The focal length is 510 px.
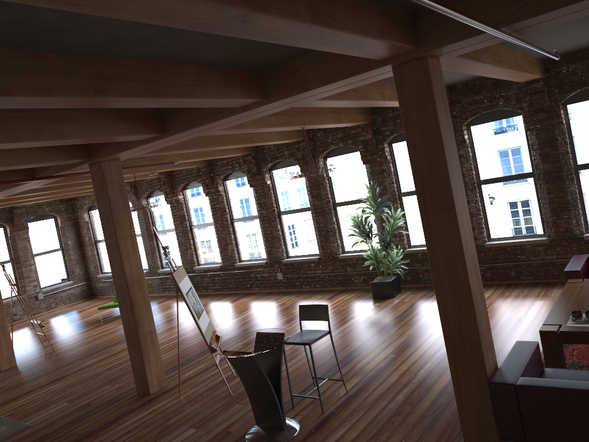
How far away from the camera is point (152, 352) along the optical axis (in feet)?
22.0

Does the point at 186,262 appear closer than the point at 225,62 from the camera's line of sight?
No

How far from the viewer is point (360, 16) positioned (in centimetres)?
306

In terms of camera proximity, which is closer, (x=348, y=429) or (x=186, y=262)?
(x=348, y=429)

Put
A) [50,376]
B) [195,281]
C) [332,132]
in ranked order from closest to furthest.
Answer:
[50,376] < [332,132] < [195,281]

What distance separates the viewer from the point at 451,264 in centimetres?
396

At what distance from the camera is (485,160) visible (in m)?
8.54

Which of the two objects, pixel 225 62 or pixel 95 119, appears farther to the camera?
pixel 95 119

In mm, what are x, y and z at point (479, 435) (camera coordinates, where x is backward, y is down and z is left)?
(-4025, 1879, -1461)

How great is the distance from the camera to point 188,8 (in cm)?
206

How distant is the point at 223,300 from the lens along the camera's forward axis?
11.6 meters

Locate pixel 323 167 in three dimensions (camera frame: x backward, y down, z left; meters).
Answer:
(-7.48, -0.44, -0.43)

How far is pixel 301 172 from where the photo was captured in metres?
7.48

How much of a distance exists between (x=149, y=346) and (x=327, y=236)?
467 centimetres

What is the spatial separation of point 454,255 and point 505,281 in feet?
16.8

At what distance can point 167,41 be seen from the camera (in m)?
3.26

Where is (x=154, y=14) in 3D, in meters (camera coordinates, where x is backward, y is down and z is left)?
(-2.05, -0.74, 0.56)

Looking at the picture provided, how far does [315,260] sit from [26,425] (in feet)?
21.6

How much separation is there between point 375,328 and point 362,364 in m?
1.29

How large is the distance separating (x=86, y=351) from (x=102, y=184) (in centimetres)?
442

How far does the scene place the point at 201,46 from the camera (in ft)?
11.5

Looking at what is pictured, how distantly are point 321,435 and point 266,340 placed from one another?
0.99 meters

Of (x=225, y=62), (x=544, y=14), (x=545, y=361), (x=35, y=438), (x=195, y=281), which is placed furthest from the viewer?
(x=195, y=281)
